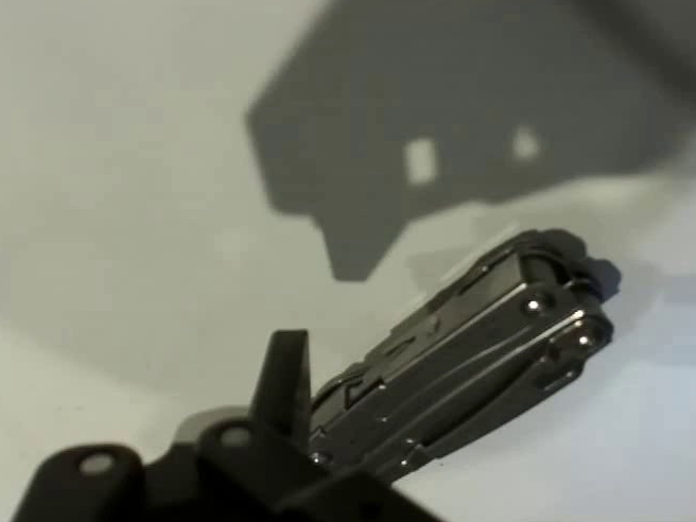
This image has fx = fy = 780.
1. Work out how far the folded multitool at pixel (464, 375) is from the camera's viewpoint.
7.0 inches
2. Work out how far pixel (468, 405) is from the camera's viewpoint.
7.1 inches
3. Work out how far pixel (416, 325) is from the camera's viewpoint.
7.4 inches
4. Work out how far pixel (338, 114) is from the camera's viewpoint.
6.1 inches
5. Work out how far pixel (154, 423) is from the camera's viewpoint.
9.2 inches
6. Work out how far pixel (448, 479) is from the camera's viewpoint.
9.8 inches
